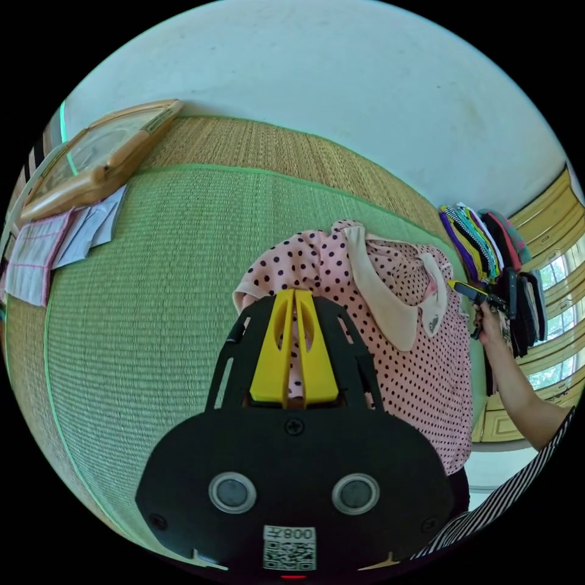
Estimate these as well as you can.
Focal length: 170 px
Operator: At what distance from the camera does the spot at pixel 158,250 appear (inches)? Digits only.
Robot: 6.7
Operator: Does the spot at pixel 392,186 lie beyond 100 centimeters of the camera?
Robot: No
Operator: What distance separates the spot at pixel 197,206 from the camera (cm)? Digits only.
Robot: 20.5
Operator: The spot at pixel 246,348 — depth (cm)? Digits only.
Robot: 7.8
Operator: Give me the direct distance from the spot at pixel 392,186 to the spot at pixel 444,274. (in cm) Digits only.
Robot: 35.8
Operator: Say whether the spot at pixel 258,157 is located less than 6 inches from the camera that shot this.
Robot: No
